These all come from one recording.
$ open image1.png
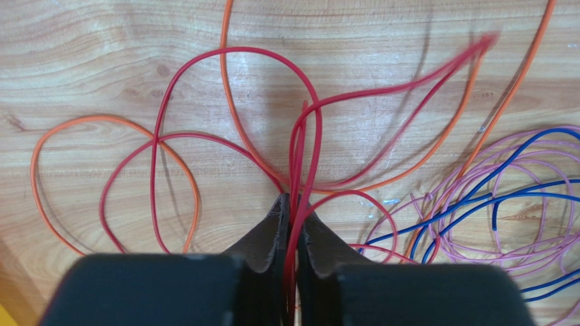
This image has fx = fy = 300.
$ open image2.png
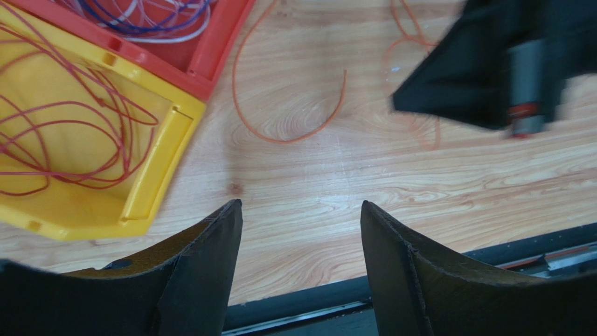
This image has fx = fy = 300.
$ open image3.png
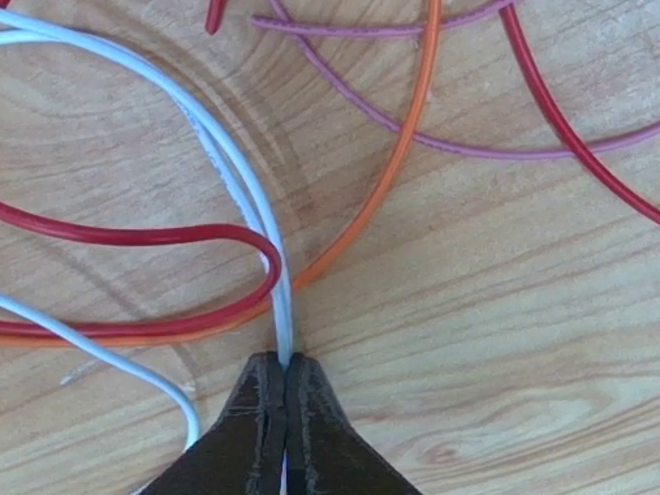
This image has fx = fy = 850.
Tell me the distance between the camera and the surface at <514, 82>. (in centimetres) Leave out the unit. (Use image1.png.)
12.6
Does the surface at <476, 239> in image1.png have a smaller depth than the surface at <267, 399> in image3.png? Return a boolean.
false
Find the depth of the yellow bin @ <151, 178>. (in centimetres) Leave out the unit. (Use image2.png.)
23.2
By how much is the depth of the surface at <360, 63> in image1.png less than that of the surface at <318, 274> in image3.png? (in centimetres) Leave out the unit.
2.0
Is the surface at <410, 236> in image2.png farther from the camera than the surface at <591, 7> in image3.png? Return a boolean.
false
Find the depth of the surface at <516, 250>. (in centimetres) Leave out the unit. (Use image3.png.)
14.1
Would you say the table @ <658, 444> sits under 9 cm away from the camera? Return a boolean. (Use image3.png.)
false
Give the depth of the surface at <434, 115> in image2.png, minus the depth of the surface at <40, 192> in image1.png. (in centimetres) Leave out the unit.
3.7
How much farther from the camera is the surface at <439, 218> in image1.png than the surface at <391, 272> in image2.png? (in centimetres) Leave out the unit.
5.6
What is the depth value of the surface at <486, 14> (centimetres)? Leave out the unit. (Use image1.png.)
11.5
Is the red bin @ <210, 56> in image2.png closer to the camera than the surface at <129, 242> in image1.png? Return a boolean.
false
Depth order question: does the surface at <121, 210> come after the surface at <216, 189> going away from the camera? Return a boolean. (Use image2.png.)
false
